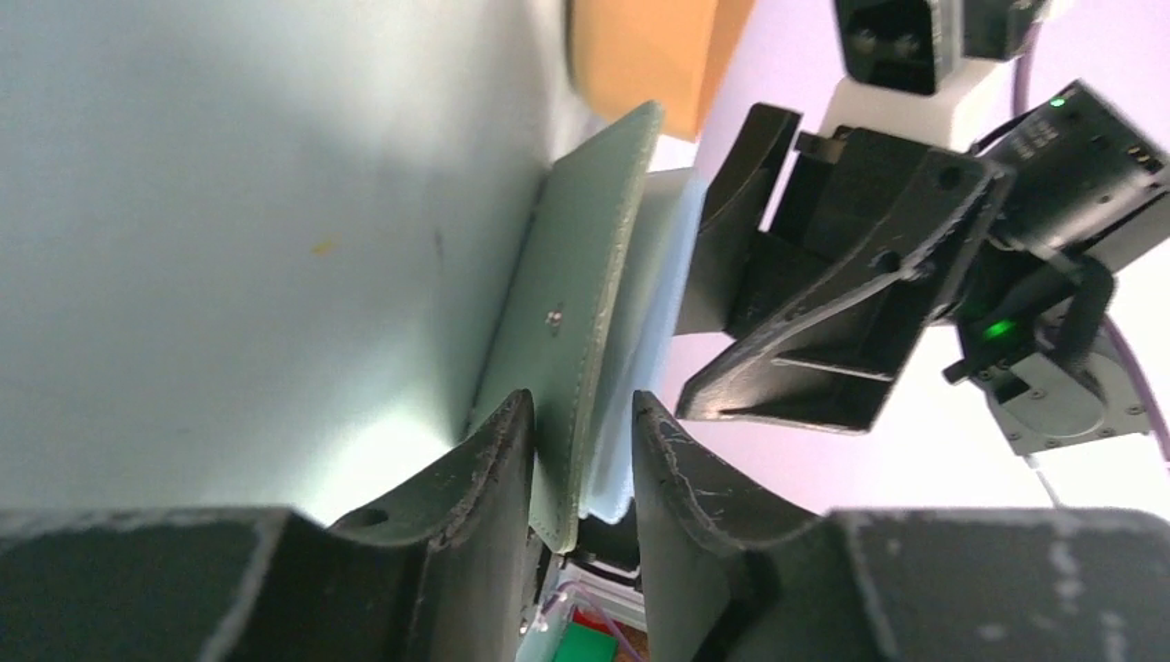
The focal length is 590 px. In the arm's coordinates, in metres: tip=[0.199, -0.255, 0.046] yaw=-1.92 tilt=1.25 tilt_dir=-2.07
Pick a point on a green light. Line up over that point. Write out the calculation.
Green light: pixel (1005, 324)
Where the gripper would land: (581, 404)
Error right in the image ≈ 0.148 m
Error up in the image ≈ -0.103 m, ignoring height (the point only appears above the landing spot because of the viewpoint)
Image right, in the arm's axes = (cos(yaw), sin(yaw)) = (cos(-1.92), sin(-1.92)) = (-0.342, -0.940)
Image up, in the arm's axes = (-sin(yaw), cos(yaw)) = (0.940, -0.342)
Move = error right × image right + error up × image up = 0.148 × (-0.342, -0.940) + (-0.103) × (0.940, -0.342) = (-0.147, -0.104) m
Target = tip + move = (0.199, -0.255) + (-0.147, -0.104) = (0.052, -0.359) m
Distance to move = √((-0.147)² + (-0.104)²) = 0.180 m
Already lined up (within 0.02 m)? 0.180 ≥ 0.02, so no
